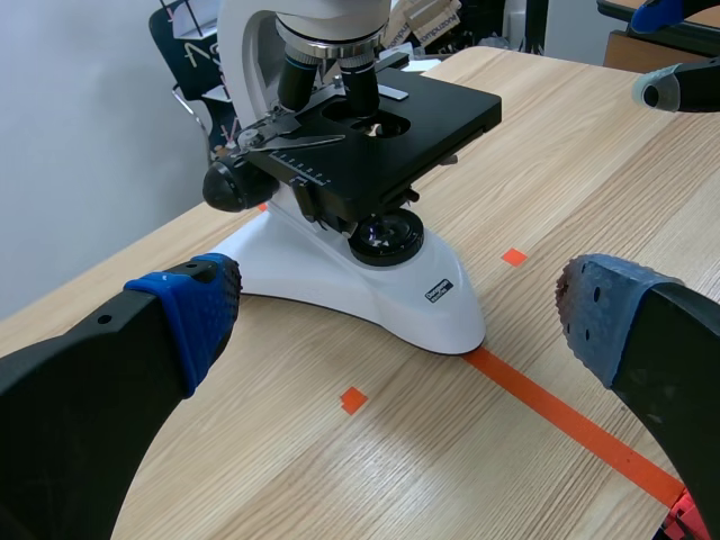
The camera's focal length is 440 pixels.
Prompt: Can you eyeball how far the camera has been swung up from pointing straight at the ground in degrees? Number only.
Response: 45

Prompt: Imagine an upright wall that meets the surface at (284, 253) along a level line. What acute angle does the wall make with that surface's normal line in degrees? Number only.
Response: 20

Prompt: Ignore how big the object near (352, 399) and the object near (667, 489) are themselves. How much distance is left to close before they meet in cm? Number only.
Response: 8.8

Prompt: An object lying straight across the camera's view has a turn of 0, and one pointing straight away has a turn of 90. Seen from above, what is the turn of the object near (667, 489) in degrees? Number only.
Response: 49

